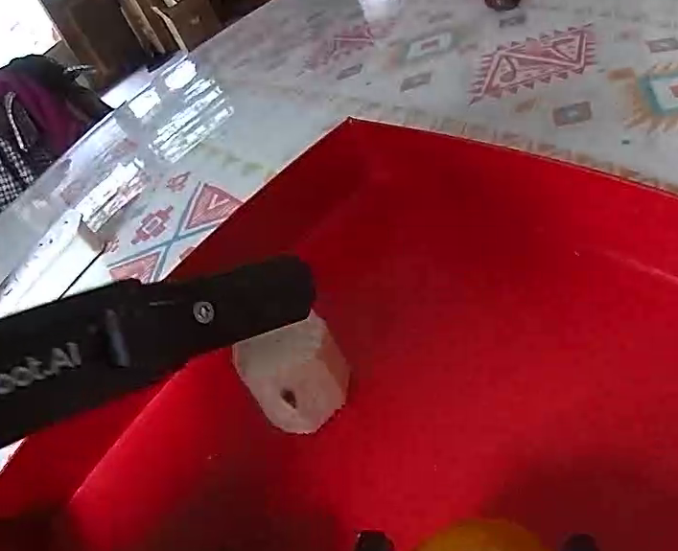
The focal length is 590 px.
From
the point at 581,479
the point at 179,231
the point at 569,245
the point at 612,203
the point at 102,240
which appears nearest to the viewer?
the point at 581,479

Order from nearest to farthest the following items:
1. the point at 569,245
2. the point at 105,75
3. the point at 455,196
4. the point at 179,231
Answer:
the point at 569,245, the point at 455,196, the point at 179,231, the point at 105,75

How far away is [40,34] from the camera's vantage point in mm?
4244

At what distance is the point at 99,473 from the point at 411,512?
13.7 cm

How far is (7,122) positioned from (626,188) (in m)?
1.140

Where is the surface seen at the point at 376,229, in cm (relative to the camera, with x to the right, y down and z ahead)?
(1.5, -1.9, 23.9)

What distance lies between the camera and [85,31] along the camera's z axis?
173.26 inches

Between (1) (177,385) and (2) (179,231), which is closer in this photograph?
(1) (177,385)

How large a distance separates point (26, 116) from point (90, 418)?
1.045m

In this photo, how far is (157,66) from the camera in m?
4.222

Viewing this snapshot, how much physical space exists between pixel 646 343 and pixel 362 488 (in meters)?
0.091

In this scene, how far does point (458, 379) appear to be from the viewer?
0.556ft

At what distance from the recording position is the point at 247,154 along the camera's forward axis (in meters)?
0.361

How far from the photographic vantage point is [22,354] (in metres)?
0.074

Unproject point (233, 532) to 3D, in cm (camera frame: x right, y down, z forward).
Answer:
(-3.5, 7.6, 16.7)

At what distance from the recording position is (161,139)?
18.61 inches

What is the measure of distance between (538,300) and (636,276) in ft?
0.106

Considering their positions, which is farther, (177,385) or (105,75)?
(105,75)

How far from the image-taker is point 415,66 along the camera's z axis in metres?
0.356

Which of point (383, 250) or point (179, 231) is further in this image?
point (179, 231)

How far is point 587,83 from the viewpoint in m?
0.266

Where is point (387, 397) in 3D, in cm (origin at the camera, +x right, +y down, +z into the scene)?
(1.5, 3.7, 17.7)

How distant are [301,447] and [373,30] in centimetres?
36.8
